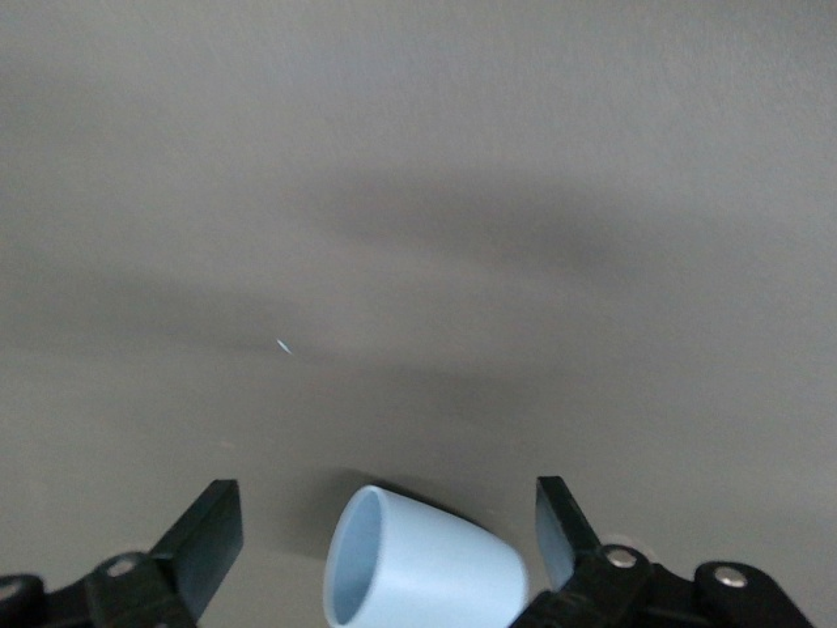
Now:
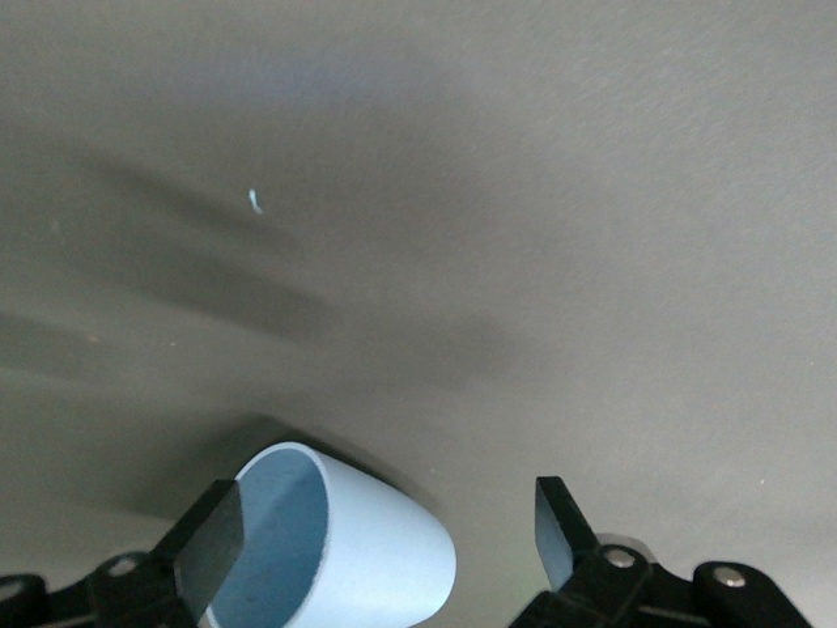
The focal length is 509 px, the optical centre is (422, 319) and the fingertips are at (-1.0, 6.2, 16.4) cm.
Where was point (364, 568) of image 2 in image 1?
[418, 576]
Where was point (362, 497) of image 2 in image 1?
[415, 524]
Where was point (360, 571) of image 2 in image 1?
[414, 578]
